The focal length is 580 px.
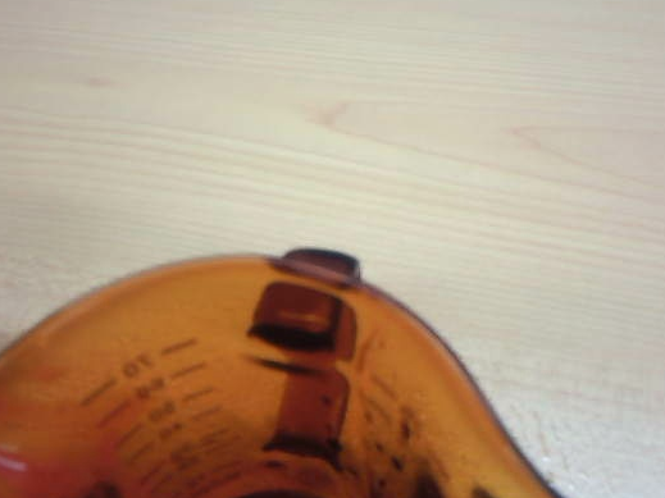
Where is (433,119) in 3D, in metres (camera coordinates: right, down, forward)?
(0.036, -0.046, 0.210)

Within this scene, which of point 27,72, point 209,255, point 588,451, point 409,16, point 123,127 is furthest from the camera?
point 409,16

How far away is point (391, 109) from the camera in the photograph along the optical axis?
215mm

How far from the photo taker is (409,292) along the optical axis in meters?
0.154

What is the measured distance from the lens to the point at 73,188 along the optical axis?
0.185m

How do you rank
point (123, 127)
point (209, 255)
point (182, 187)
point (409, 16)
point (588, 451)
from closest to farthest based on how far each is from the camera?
1. point (588, 451)
2. point (209, 255)
3. point (182, 187)
4. point (123, 127)
5. point (409, 16)

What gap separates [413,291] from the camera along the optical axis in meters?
0.154

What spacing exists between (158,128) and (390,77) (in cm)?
9.0

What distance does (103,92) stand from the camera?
22.4 centimetres

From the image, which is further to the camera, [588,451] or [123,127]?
[123,127]

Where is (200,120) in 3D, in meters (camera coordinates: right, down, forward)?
(-0.047, -0.046, 0.211)

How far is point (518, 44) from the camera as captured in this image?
0.248 meters

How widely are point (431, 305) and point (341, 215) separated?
4.2 centimetres

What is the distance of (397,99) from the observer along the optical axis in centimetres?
22.0

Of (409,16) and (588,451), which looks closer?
(588,451)

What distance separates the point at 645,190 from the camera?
7.14 inches

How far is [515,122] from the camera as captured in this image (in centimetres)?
20.8

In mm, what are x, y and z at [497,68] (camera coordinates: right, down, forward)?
(66, -72, 235)

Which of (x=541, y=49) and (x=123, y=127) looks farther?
(x=541, y=49)

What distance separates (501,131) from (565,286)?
0.071 metres

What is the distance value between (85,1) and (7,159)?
0.121 m

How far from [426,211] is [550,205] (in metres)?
0.038

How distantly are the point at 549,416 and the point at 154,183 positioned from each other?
0.133m
